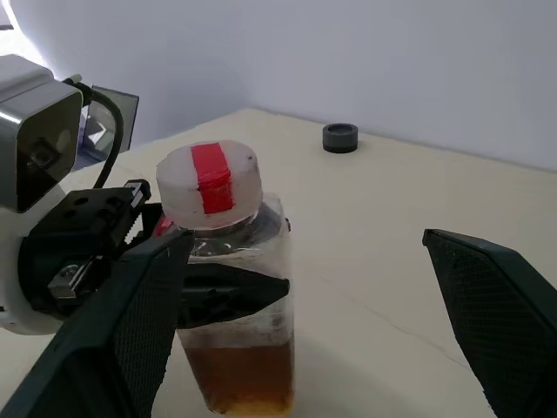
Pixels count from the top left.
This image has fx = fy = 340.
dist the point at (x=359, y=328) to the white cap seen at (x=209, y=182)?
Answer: About 22.6 centimeters
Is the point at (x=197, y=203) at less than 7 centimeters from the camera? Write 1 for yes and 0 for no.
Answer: 0
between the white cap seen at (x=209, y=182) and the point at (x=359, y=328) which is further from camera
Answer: The point at (x=359, y=328)
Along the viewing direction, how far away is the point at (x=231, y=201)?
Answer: About 13.1 centimeters
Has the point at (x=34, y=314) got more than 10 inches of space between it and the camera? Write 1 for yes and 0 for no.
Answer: 0
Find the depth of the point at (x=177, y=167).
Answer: About 13.6 centimeters
